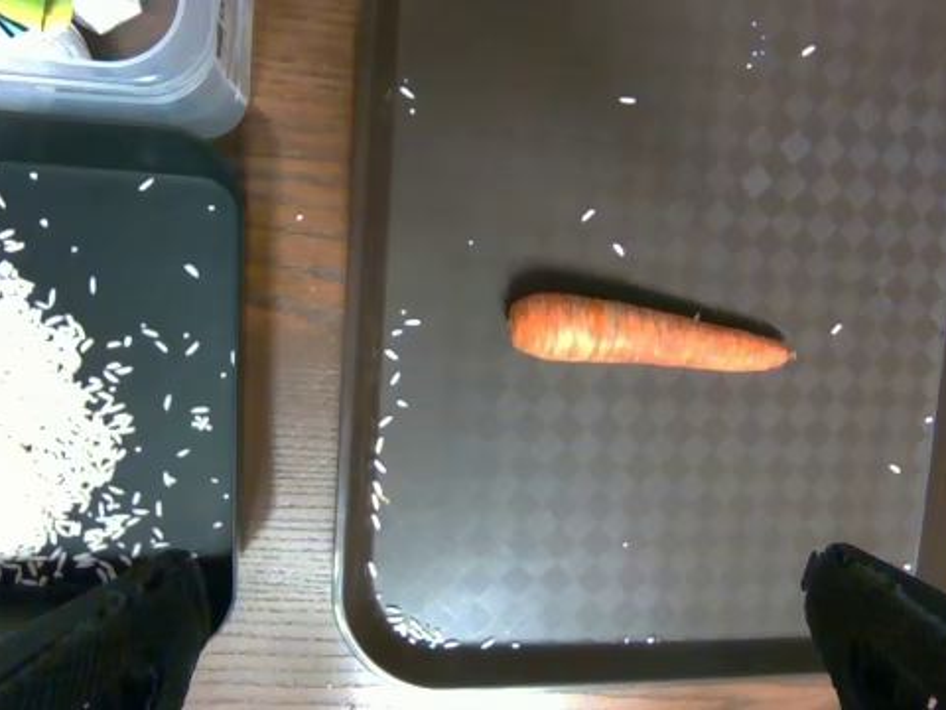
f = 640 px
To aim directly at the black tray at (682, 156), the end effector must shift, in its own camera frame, up.
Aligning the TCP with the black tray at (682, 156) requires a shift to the right.
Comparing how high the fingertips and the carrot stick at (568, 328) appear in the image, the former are lower.
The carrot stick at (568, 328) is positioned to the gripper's right.
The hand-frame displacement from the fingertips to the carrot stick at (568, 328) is 28 mm right, 34 mm down and 172 mm forward.
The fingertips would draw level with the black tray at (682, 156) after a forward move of 221 mm.
